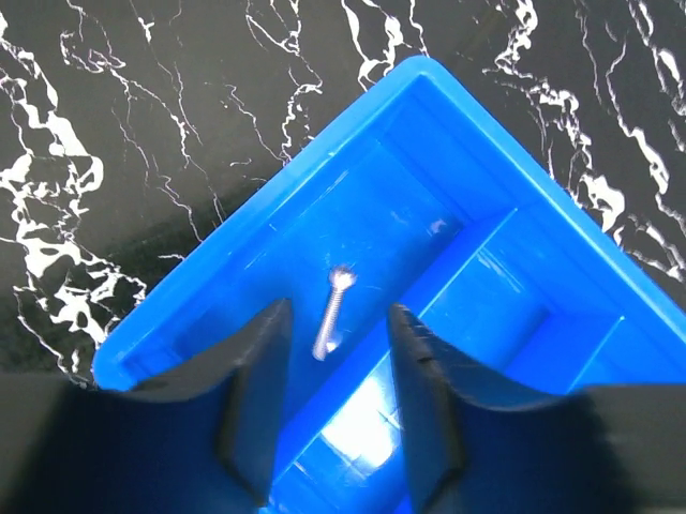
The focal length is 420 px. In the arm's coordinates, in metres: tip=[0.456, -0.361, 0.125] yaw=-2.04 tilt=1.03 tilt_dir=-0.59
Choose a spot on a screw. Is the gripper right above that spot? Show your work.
Screw: pixel (341, 277)
Where the gripper would land: (308, 319)
Gap right in the image ≈ 0.014 m
Gap up in the image ≈ 0.023 m
Image right, in the arm's axes = (cos(yaw), sin(yaw)) = (cos(-2.04), sin(-2.04)) = (-0.452, -0.892)
Image up, in the arm's axes = (-sin(yaw), cos(yaw)) = (0.892, -0.452)
Move = gap right × image right + gap up × image up = 0.014 × (-0.452, -0.892) + 0.023 × (0.892, -0.452) = (0.014, -0.023) m
Target = tip + move = (0.456, -0.361) + (0.014, -0.023) = (0.470, -0.384) m
Distance to move = √(0.014² + (-0.023)²) = 0.027 m
Lined up (within 0.02 m)? 0.027 ≥ 0.02, so no
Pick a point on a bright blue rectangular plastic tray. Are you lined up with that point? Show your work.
Bright blue rectangular plastic tray: pixel (415, 192)
Where the gripper would land: (308, 319)
Gap right in the image ≈ 0.066 m
Gap up in the image ≈ 0.082 m
Image right, in the arm's axes = (cos(yaw), sin(yaw)) = (cos(-2.04), sin(-2.04)) = (-0.452, -0.892)
Image up, in the arm's axes = (-sin(yaw), cos(yaw)) = (0.892, -0.452)
Move = gap right × image right + gap up × image up = 0.066 × (-0.452, -0.892) + 0.082 × (0.892, -0.452) = (0.043, -0.096) m
Target = tip + move = (0.456, -0.361) + (0.043, -0.096) = (0.499, -0.457) m
Distance to move = √(0.043² + (-0.096)²) = 0.105 m
Lined up (within 0.02 m)? 0.105 ≥ 0.02, so no
